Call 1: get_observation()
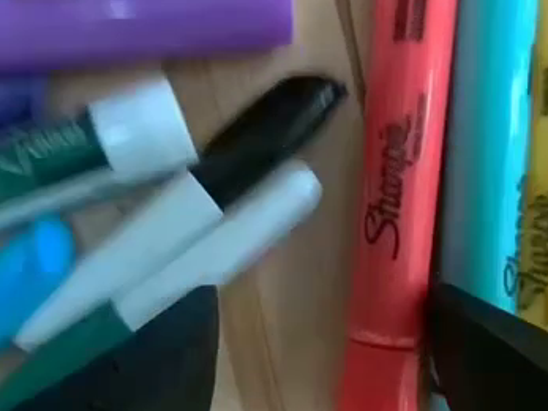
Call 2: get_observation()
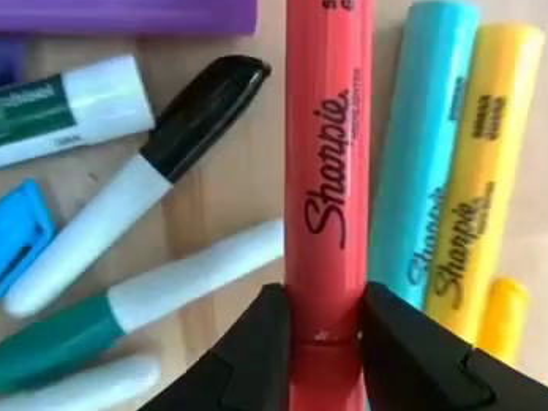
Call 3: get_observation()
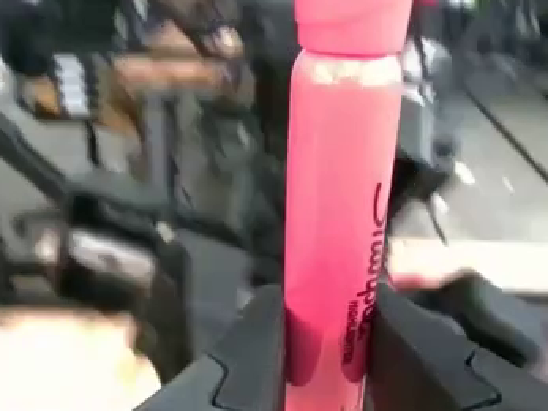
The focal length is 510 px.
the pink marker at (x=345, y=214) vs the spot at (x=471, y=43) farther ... the spot at (x=471, y=43)
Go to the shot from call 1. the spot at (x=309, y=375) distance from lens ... 11.7 cm
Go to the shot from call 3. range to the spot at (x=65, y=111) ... 163.5 cm
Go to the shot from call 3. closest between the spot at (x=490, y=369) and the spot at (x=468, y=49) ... the spot at (x=490, y=369)
